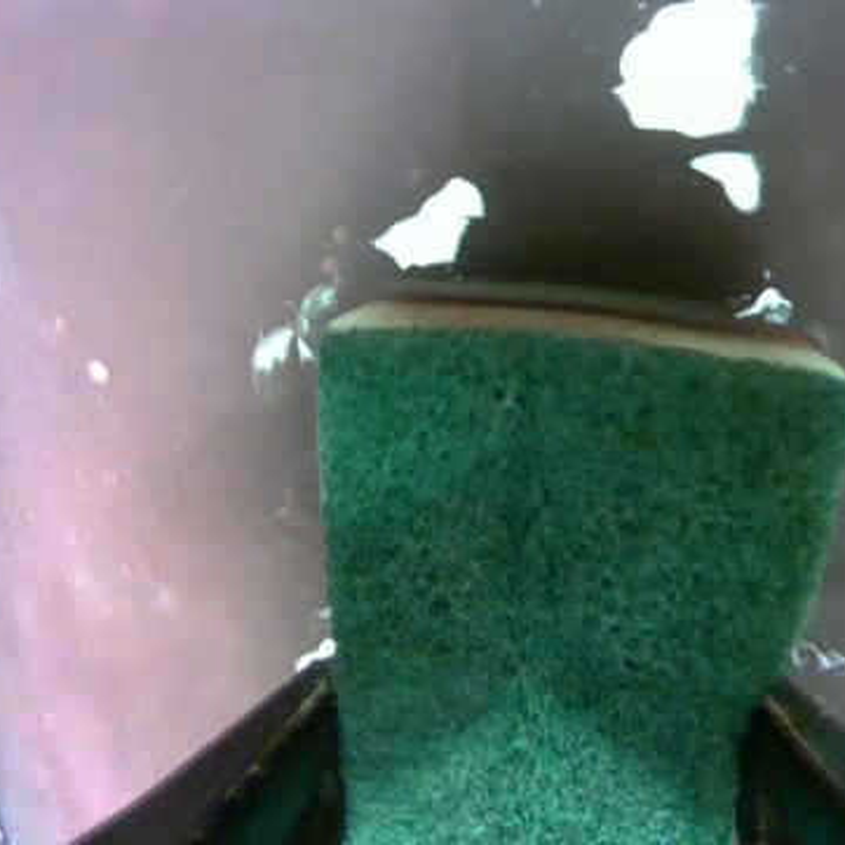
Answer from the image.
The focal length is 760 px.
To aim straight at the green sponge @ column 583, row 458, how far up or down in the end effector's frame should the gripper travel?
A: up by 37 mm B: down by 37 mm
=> A
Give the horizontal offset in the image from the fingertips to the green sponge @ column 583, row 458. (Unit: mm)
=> Right by 5 mm
